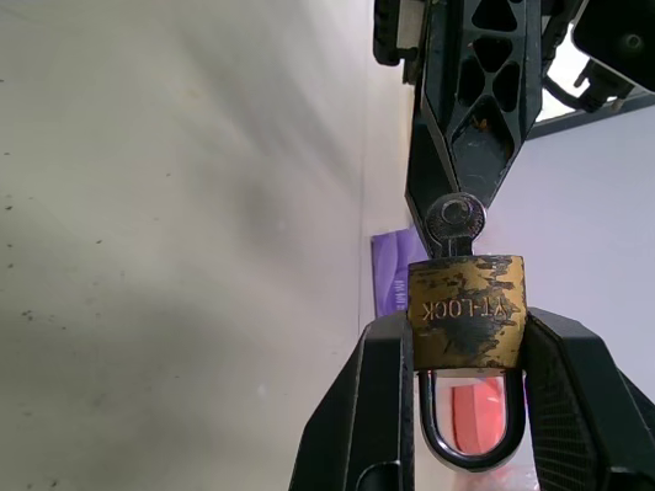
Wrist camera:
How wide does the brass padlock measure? Approx. 0.023 meters.
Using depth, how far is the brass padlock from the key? Approx. 0.022 meters.
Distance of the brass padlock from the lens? Approx. 0.094 meters.
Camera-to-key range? Approx. 0.105 meters.
